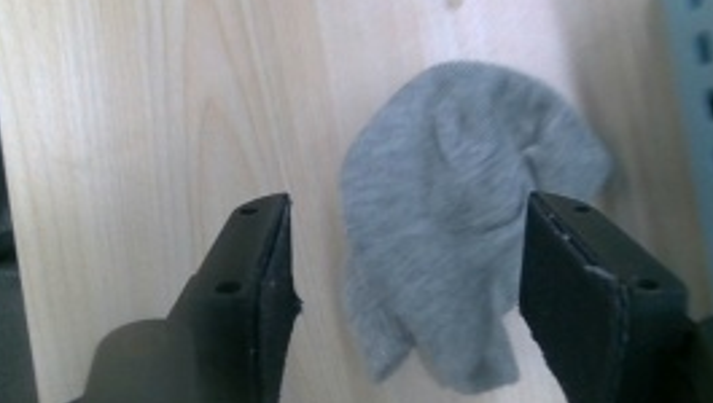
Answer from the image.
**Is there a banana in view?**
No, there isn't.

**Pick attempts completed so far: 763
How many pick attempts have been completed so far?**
763 pick attempts

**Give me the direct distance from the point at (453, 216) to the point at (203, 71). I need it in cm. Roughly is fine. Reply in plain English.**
10cm or so.

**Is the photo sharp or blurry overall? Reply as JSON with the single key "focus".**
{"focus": "blurry"}

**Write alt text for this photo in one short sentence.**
A crumpled grey piece of fabric lies on a pale wooden surface between two black gripper fingers.

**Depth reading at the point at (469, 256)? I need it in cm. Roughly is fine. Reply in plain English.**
The depth is 14cm.

